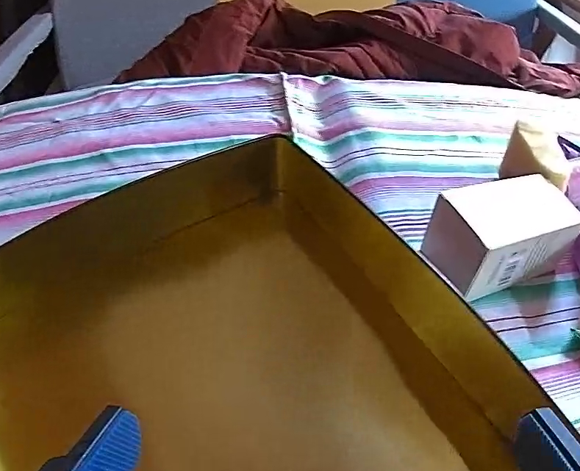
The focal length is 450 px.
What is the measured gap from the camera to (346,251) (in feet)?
0.939

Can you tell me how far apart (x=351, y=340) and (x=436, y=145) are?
221 mm

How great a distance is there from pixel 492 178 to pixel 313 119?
0.584ft

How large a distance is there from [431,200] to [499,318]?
11.1cm

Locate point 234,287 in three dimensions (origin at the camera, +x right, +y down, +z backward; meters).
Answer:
(-0.034, 0.032, -0.277)

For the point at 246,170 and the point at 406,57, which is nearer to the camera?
the point at 246,170

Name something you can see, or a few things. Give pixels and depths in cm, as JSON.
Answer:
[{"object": "empty gold tin tray", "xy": [212, 218], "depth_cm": 31.8}]

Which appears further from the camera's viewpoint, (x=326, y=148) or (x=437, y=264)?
(x=326, y=148)

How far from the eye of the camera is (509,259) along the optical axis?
0.248 metres

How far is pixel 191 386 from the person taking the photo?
232mm

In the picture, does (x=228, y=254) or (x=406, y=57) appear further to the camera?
(x=406, y=57)

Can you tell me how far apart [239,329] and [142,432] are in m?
0.082

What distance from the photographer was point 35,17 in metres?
0.815

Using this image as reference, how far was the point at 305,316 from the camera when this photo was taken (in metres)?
0.262

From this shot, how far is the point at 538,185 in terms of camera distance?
0.275 m

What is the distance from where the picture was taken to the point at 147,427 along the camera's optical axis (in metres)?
0.215

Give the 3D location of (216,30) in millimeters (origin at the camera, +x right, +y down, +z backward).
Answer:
(-100, -273, -553)

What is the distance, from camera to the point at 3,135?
426 millimetres
